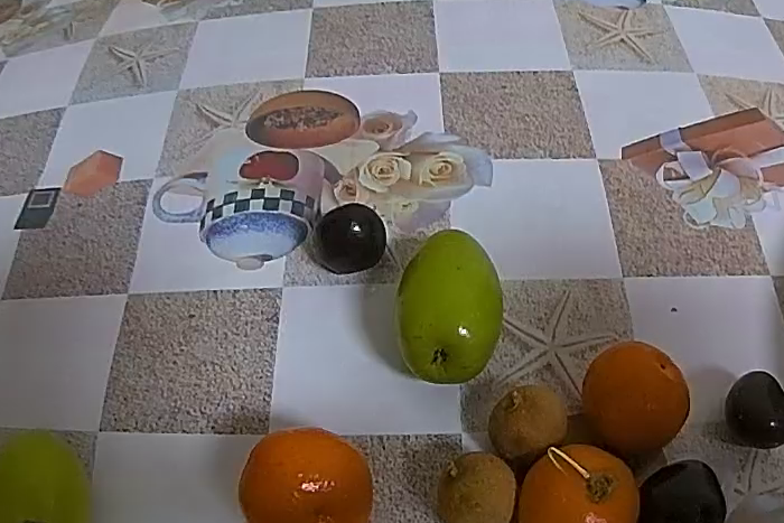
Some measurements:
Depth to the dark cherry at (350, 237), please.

25.6 cm

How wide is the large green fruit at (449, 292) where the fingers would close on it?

3.4 cm

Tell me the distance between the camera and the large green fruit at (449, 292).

22.2 cm

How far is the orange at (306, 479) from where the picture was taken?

19.5 cm

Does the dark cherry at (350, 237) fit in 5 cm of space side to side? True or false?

true

